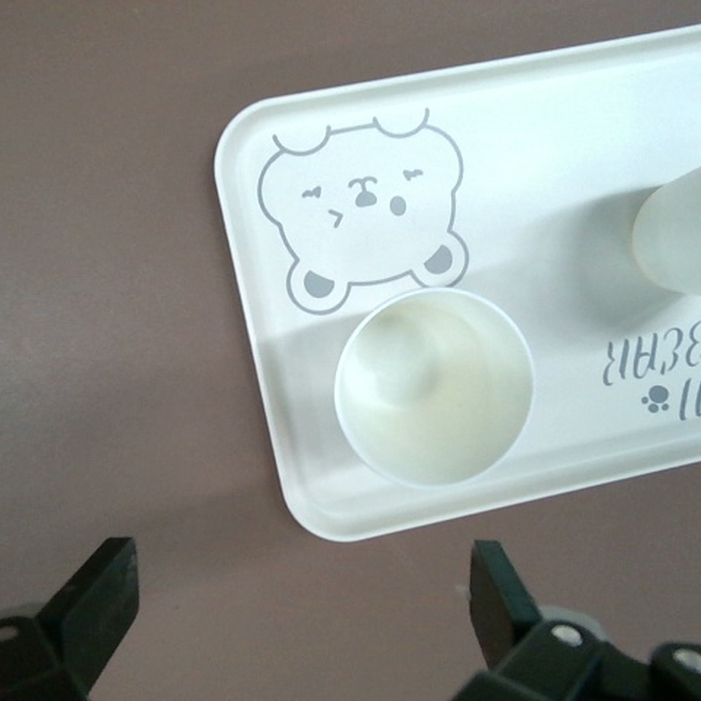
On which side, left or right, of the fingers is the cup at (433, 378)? Right for the cup at (433, 378).
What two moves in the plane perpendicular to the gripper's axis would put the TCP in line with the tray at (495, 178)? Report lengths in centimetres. Move the gripper 9.0 cm right and 14.1 cm up.
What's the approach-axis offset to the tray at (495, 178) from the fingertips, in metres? The tray at (495, 178) is 0.136 m ahead.
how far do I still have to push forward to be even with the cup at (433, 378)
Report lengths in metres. Estimated 0.135 m.
